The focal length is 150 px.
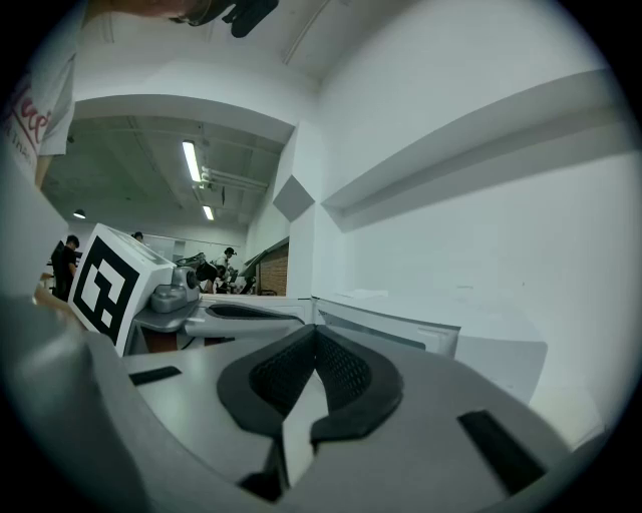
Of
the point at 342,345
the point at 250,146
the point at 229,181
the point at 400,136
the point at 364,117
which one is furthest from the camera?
the point at 229,181

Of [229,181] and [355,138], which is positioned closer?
[355,138]

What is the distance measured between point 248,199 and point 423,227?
4.591m

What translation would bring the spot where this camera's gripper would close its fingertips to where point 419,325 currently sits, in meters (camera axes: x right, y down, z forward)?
(0.146, 0.047, 0.070)

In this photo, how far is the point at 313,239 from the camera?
0.805m

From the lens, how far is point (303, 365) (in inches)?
3.43

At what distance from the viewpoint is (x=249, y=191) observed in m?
3.686

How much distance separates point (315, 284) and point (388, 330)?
56.6 centimetres

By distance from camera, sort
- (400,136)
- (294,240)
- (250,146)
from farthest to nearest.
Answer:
(250,146) → (294,240) → (400,136)

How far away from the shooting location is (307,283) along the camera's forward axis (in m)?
0.802

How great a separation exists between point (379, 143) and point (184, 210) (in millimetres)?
6804

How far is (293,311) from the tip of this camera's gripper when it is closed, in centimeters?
29.2

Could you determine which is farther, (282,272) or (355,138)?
(282,272)

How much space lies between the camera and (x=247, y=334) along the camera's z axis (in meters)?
0.098

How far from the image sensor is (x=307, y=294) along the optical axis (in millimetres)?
785

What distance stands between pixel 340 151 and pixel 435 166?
0.477 meters

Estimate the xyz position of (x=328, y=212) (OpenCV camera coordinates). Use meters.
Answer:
(0.053, -0.237, 0.860)

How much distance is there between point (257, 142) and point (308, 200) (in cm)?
227.7

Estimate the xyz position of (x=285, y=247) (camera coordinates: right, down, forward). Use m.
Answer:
(-0.437, -0.073, 1.913)

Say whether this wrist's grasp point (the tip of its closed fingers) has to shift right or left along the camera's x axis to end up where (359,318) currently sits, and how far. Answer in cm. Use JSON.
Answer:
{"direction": "right", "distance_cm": 8.4}

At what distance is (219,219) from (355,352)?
6.436m

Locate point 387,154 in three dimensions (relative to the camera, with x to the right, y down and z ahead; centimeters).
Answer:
(24.2, -35.1, 45.5)

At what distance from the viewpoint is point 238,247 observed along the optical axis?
17.290 ft

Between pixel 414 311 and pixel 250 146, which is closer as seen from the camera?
pixel 414 311

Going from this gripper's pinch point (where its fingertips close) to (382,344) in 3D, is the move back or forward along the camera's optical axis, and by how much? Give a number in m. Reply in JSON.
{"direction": "back", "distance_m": 0.030}

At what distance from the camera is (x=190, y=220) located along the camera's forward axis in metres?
4.629

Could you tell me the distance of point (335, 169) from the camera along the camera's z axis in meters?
0.735
